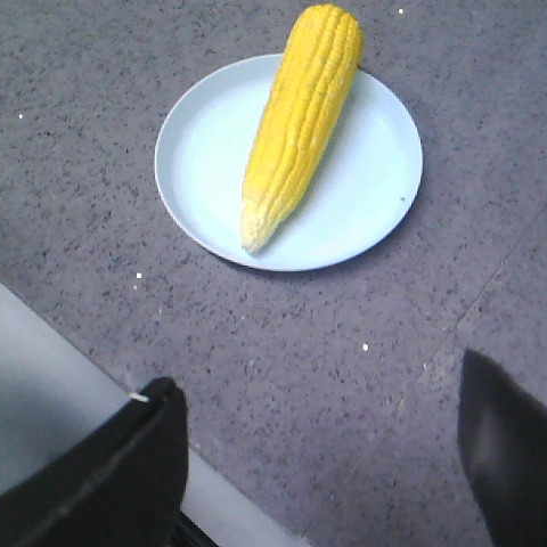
**Question:** From the camera's view, does the gripper sit left or right of the plate near [362, 188]?
[a] right
[b] left
**Answer:** b

**Question:** In image coordinates, must the corn move up or down to reach the plate near [362, 188]?
[a] up
[b] down
**Answer:** b

**Question:** Does a forward translation of 30 inches carry the gripper's fingertips past the point level with the corn?
[a] Yes
[b] No
**Answer:** a

